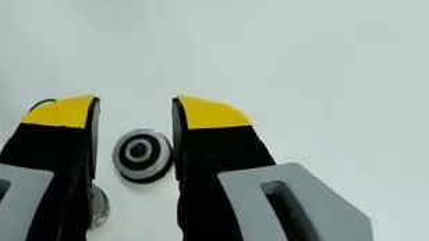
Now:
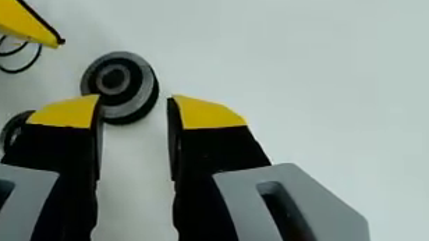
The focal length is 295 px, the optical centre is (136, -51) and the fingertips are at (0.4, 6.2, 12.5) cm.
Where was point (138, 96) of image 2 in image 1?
[158, 163]
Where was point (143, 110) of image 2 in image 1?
[161, 172]
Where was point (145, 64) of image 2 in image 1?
[163, 138]
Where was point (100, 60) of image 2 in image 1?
[128, 135]
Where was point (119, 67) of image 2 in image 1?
[142, 141]
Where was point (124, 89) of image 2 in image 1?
[147, 158]
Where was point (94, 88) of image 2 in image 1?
[123, 158]
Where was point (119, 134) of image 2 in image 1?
[140, 191]
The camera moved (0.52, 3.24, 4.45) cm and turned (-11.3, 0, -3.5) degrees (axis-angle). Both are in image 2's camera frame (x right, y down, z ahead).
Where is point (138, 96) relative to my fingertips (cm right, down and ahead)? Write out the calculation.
Same point in image 1: (158, 163)
Lens distortion: too large to triangulate
Depth ≈ 13.9 cm
Right of the camera ≈ 0.1 cm
Down from the camera ≈ 7.6 cm
Offset = (right, down, depth) - fingertips = (0.1, 7.6, 13.9) - (0.4, 6.2, 12.5) = (-0.3, 1.4, 1.4) cm
If I closed now, would that point be between the fingertips? maybe
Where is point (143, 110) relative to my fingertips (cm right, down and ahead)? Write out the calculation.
Same point in image 1: (161, 172)
Lens distortion: too large to triangulate
Depth ≈ 13.9 cm
Right of the camera ≈ 0.3 cm
Down from the camera ≈ 8.5 cm
Offset = (right, down, depth) - fingertips = (0.3, 8.5, 13.9) - (0.4, 6.2, 12.5) = (-0.1, 2.3, 1.4) cm
If I closed now, would that point be between the fingertips? no
